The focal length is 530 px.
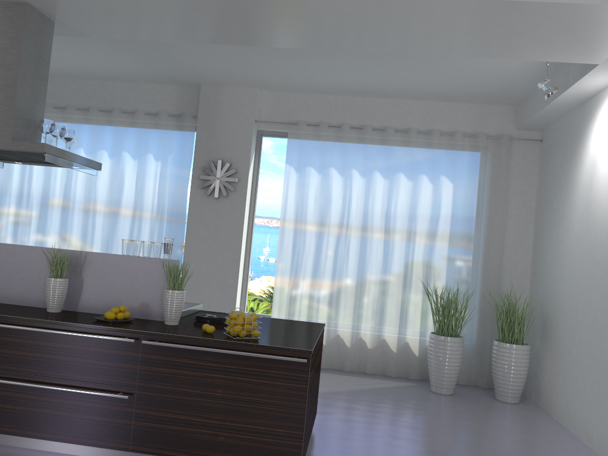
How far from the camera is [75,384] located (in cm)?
339

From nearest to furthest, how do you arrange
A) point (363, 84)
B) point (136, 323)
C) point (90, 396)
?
point (90, 396), point (136, 323), point (363, 84)

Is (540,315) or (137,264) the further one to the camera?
(540,315)

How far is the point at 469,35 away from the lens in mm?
4004

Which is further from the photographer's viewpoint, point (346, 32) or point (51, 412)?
point (346, 32)

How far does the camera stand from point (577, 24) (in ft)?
12.0

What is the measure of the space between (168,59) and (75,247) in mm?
2812

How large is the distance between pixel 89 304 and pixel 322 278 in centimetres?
334

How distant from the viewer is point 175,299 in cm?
366

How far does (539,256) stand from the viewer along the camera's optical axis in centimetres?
621

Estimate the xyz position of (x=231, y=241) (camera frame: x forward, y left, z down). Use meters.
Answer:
(6.74, 0.93, 0.17)

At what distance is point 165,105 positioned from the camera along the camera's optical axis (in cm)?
708

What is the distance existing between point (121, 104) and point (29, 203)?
72.3 inches

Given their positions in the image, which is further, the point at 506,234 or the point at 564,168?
the point at 506,234

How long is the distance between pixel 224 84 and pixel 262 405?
467cm

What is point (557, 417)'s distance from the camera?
5.28 meters

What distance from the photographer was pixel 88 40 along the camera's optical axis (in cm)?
570

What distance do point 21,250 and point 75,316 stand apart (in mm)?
763

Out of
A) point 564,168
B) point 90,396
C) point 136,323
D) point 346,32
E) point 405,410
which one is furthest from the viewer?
point 564,168

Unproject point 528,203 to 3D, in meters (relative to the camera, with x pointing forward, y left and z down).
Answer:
(6.53, -2.78, -0.30)

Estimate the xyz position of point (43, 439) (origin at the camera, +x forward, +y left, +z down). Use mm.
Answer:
(3389, 1679, 1362)

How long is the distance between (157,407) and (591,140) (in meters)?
4.53

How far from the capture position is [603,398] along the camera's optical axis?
172 inches
